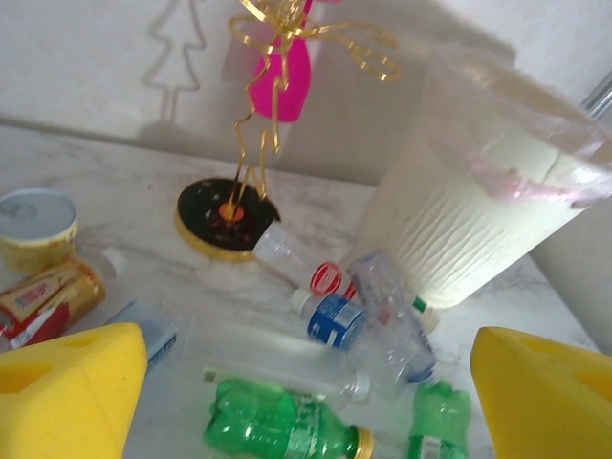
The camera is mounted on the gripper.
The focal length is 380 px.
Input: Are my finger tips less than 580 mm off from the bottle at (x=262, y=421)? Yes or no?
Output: yes
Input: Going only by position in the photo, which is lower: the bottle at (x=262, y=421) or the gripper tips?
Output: the bottle at (x=262, y=421)
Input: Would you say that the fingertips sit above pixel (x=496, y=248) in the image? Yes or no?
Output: no
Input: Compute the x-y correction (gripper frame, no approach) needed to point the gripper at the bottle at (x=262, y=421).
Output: left by 41 mm; down by 239 mm
